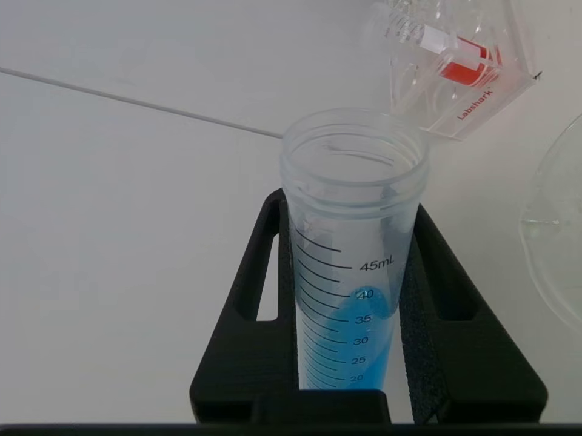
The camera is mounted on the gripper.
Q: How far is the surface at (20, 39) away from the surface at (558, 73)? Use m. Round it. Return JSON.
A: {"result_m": 0.47}
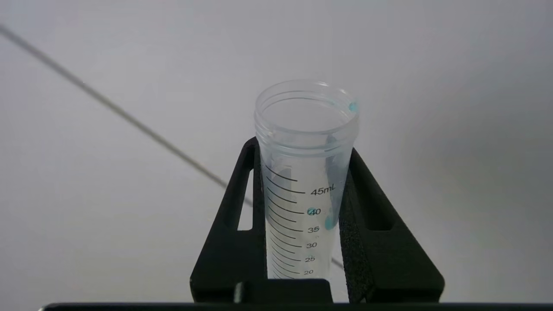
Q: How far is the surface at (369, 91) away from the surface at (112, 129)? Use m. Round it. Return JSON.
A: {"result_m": 0.28}
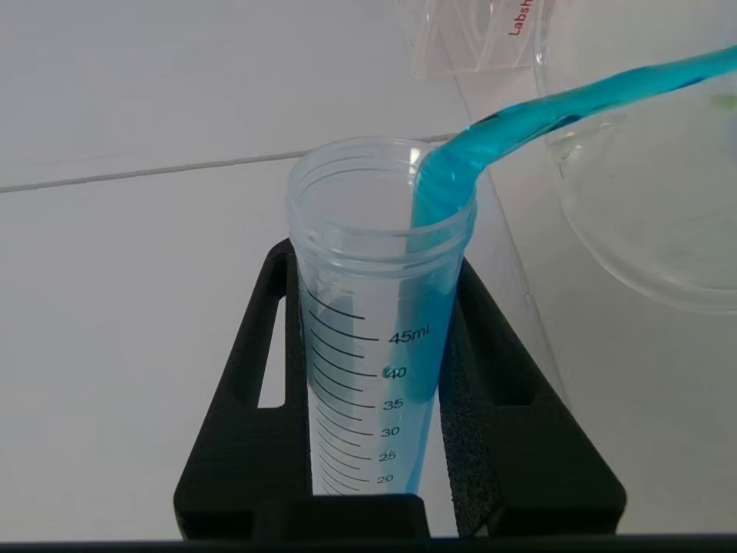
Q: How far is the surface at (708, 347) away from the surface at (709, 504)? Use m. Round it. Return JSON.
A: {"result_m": 0.08}
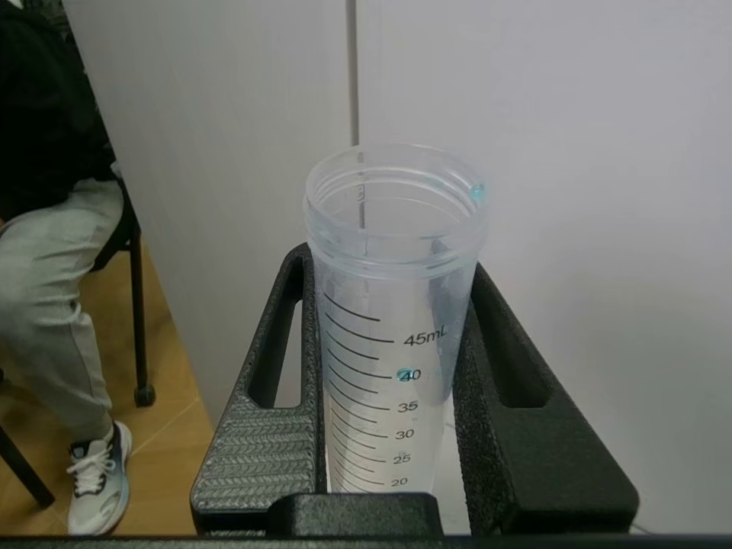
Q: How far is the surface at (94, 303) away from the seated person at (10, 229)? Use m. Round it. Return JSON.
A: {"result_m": 0.89}
